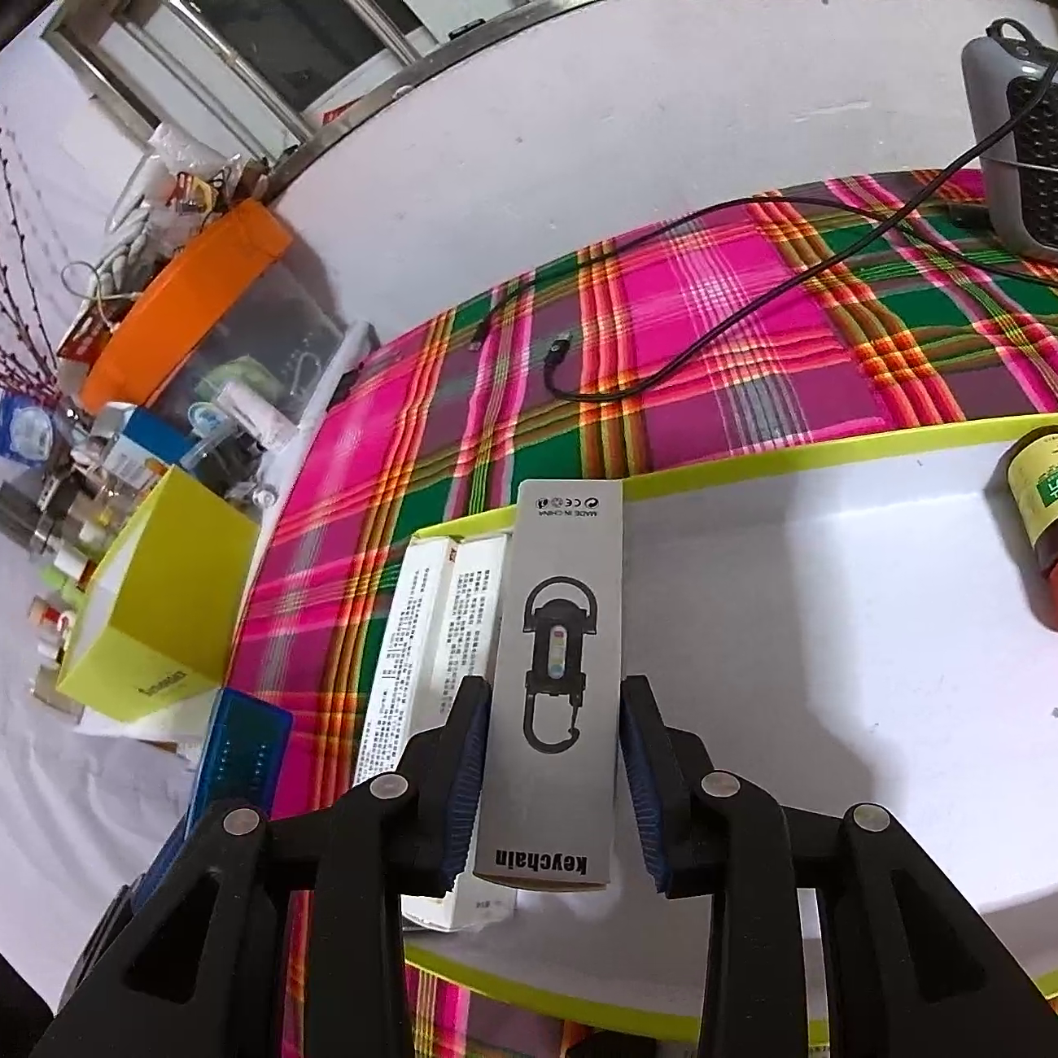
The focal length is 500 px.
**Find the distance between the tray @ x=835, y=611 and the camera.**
I'd estimate 5 inches.

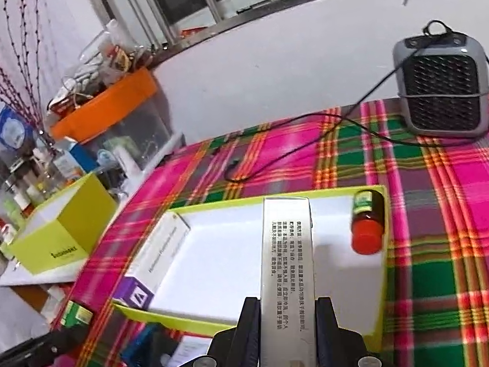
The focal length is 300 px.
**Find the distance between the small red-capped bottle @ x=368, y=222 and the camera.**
I'd estimate 10 inches.

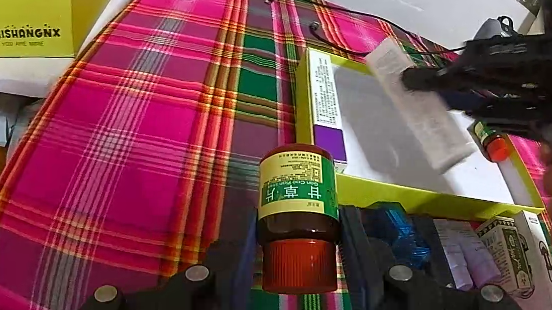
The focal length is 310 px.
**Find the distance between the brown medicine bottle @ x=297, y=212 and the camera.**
I'd estimate 4 inches.

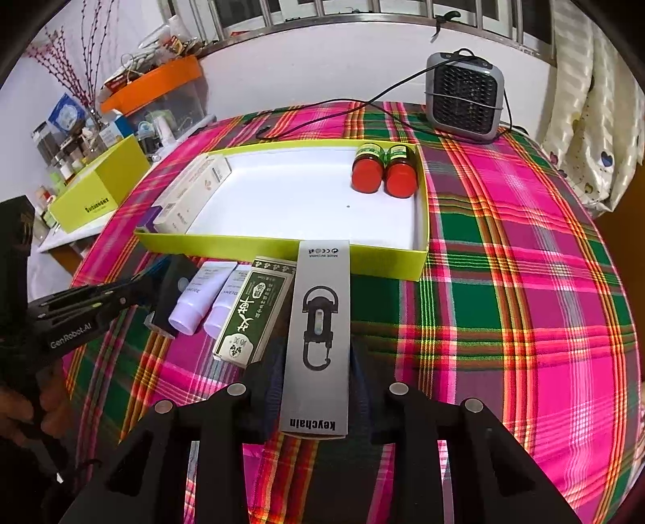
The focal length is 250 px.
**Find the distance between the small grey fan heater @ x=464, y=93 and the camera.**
I'd estimate 9 inches.

